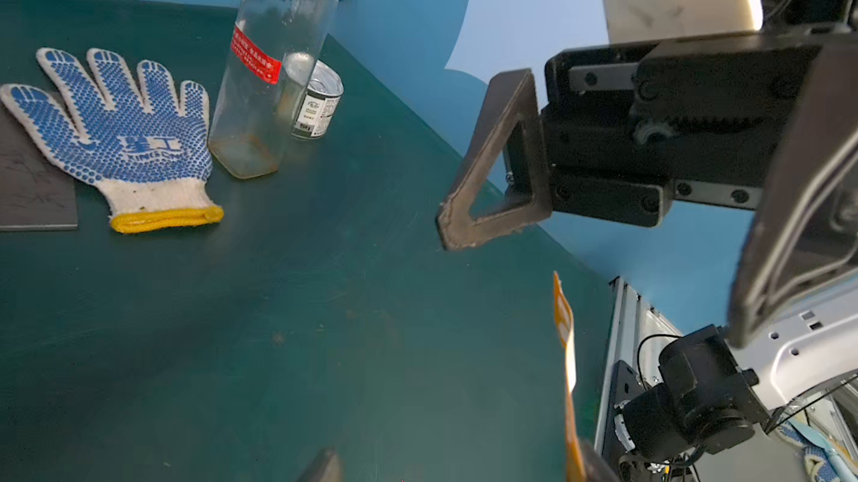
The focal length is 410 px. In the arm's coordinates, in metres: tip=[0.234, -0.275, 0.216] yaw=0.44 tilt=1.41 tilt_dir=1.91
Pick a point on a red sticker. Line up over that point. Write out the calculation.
Red sticker: pixel (256, 57)
Where the gripper would land: below the picture
Gap right in the picture ≈ -0.132 m
Gap up in the picture ≈ 0.287 m
Picture right, in the arm's axes = (cos(yaw), sin(yaw)) = (cos(0.44), sin(0.44)) = (0.905, 0.426)
Picture up, in the arm's axes = (-sin(yaw), cos(yaw)) = (-0.426, 0.905)
Move = gap right × picture right + gap up × picture up = -0.132 × (0.905, 0.426) + 0.287 × (-0.426, 0.905) = (-0.242, 0.204) m
Target = tip + move = (0.234, -0.275) + (-0.242, 0.204) = (-0.008, -0.071) m
Distance to move = √((-0.242)² + 0.204²) = 0.317 m
Lined up before the move (within 0.02 m)? 0.317 ≥ 0.02, so no
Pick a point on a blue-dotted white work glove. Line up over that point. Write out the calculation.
Blue-dotted white work glove: pixel (133, 128)
Where the gripper would land: below the picture
Gap right in the picture ≈ -0.201 m
Gap up in the picture ≈ 0.272 m
Picture right, in the arm's axes = (cos(yaw), sin(yaw)) = (cos(0.44), sin(0.44)) = (0.905, 0.426)
Picture up, in the arm's axes = (-sin(yaw), cos(yaw)) = (-0.426, 0.905)
Move = gap right × picture right + gap up × picture up = -0.201 × (0.905, 0.426) + 0.272 × (-0.426, 0.905) = (-0.298, 0.161) m
Target = tip + move = (0.234, -0.275) + (-0.298, 0.161) = (-0.064, -0.114) m
Distance to move = √((-0.298)² + 0.161²) = 0.339 m
Lined up before the move (within 0.02 m)? 0.339 ≥ 0.02, so no
